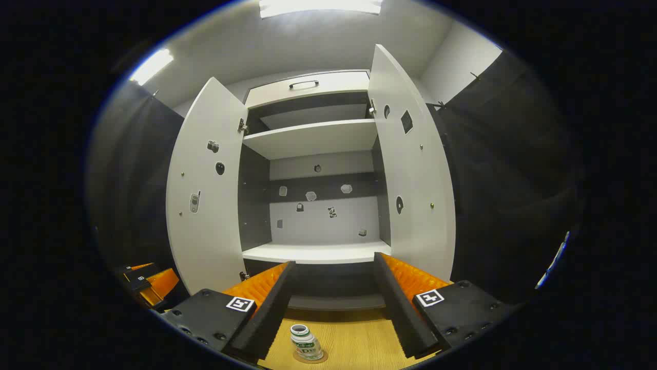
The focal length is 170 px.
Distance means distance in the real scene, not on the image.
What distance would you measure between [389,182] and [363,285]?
523 mm

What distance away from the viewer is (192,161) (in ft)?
0.938

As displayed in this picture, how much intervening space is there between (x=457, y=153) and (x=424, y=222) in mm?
1027

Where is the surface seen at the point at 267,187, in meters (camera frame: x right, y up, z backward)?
(-0.300, 0.006, -0.750)

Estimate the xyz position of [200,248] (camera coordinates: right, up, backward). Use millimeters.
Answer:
(-313, -164, -283)

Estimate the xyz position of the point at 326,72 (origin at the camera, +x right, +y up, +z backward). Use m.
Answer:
(-0.011, 0.555, -0.528)

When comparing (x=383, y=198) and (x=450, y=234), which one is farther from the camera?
(x=383, y=198)

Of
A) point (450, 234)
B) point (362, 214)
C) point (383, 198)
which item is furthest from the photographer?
point (362, 214)

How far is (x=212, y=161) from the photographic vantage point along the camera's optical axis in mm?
361

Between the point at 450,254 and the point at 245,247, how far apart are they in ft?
1.963

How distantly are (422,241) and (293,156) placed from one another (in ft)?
2.258

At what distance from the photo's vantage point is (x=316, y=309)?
1.468 feet

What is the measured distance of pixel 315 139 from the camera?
60.2cm

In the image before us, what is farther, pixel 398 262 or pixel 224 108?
pixel 224 108

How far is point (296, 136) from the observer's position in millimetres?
561

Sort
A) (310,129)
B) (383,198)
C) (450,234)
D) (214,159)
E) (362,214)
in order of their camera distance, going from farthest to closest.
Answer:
(362,214), (383,198), (310,129), (214,159), (450,234)

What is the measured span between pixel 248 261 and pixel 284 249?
156mm

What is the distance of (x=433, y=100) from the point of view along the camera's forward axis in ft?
4.860

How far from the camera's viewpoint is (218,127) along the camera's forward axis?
37.2 cm

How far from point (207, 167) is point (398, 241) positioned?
0.541 m

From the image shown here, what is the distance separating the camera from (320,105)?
0.576 metres

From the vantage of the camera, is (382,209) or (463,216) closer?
(382,209)

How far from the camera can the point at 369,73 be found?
1.669 feet
